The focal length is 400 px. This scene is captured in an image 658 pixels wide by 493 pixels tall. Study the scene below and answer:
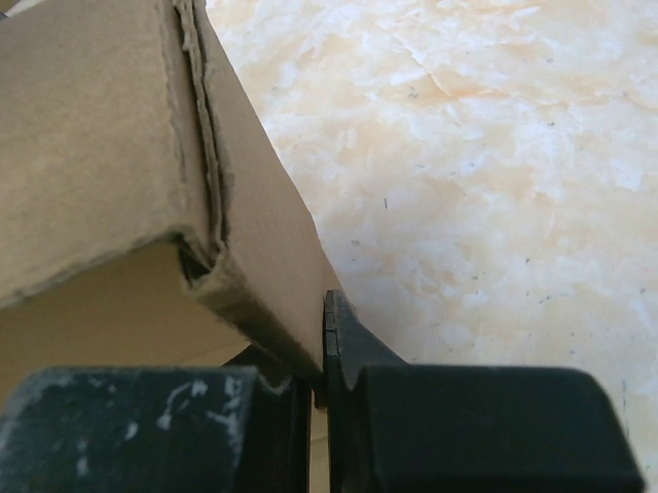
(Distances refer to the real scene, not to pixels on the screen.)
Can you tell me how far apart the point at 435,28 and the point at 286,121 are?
0.128 metres

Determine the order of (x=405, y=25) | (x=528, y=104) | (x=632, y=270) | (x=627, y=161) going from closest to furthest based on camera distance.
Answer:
(x=632, y=270) → (x=627, y=161) → (x=528, y=104) → (x=405, y=25)

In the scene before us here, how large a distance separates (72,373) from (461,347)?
192mm

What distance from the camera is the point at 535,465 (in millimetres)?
29

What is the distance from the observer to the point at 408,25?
0.964 feet

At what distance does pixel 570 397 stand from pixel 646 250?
0.219 meters

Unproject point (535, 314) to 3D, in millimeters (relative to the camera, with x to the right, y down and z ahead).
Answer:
(103, 32, 199)

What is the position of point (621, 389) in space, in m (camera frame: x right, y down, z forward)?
(0.132, 0.063, 0.179)

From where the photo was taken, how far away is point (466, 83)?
0.263m

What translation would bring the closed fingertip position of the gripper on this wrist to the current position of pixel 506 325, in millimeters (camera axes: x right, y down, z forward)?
(92, 17, 51)

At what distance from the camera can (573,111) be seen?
23.9 centimetres

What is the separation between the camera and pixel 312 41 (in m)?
0.307

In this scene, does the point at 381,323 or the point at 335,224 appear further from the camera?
the point at 335,224

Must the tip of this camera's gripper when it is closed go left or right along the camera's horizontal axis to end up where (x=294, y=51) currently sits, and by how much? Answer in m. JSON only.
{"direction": "left", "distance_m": 0.023}

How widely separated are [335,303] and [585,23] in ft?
0.894

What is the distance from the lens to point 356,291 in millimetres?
222

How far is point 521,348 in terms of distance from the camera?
194 millimetres

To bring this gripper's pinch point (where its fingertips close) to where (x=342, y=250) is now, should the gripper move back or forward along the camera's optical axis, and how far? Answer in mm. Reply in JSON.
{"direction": "forward", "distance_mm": 84}

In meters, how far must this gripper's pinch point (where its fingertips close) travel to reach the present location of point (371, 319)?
0.072

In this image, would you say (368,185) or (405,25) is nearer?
(368,185)

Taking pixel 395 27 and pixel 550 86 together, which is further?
pixel 395 27

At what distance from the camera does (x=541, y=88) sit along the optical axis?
0.250 metres

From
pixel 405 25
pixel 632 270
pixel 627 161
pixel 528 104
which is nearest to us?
pixel 632 270

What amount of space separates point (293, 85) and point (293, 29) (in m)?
0.061

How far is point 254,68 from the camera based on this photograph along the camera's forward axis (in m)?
0.308

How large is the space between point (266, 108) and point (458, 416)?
0.287 metres

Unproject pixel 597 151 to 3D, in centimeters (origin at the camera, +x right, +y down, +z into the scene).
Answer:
(15.3, -5.6, 22.6)
